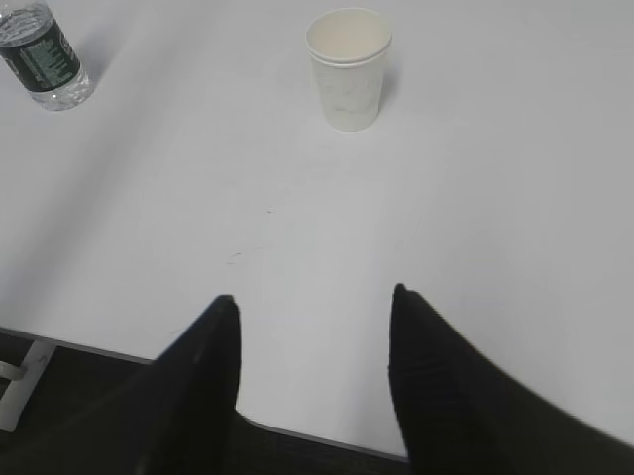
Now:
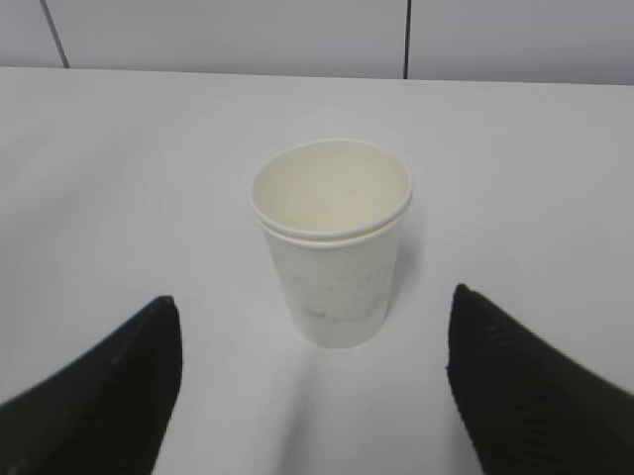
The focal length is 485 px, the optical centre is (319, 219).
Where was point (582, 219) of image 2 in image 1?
[502, 56]
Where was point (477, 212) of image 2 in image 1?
[438, 53]
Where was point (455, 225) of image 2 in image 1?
[423, 62]
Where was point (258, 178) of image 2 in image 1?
[307, 30]
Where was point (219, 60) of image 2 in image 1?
out of view
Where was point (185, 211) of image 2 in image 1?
[248, 56]
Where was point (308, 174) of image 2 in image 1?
[333, 28]
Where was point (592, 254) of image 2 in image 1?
[502, 77]
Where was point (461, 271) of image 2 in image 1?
[422, 89]
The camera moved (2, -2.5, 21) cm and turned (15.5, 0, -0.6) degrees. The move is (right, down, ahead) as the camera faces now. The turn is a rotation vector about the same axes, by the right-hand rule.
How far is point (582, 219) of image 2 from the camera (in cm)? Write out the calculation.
Same point in image 1: (502, 56)
Lens distortion: small
Without the rotation = (502, 56) rotated by (-15.5, 0, 0.6) degrees = (494, 195)
Parallax in x = 494 - 582 = -88 px
Pixels from centre = 494 - 319 = 175 px
Depth = (focal length × move right - pixels from centre × move ahead) / parallax = (485 × 2 - 175 × 21) / (-88) = (970 - 3675) / (-88) = -2705 / (-88) = 30.7 cm
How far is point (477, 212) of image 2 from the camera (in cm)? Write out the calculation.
Same point in image 1: (438, 53)
Lens distortion: small
Without the rotation = (438, 53) rotated by (-15.5, 0, 0.6) degrees = (433, 191)
Parallax in x = 433 - 477 = -44 px
Pixels from centre = 433 - 319 = 114 px
Depth = (focal length × move right - pixels from centre × move ahead) / parallax = (485 × 2 - 114 × 21) / (-44) = (970 - 2394) / (-44) = -1424 / (-44) = 32.4 cm
